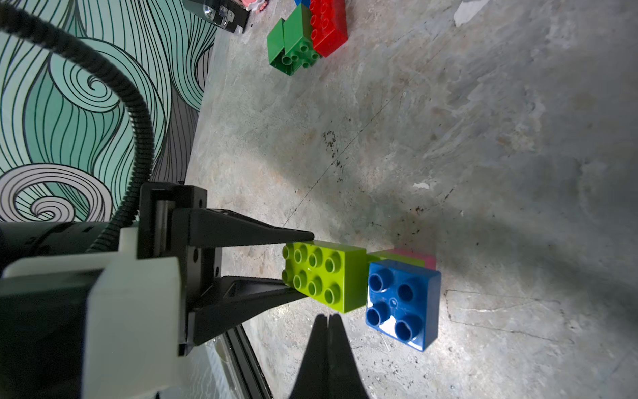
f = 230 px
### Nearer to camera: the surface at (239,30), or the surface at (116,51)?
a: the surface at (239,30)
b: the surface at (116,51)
a: the surface at (239,30)

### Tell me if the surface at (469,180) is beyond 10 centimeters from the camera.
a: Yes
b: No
a: Yes

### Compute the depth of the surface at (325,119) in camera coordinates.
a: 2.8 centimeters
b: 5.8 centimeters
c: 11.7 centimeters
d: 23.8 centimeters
d: 23.8 centimeters

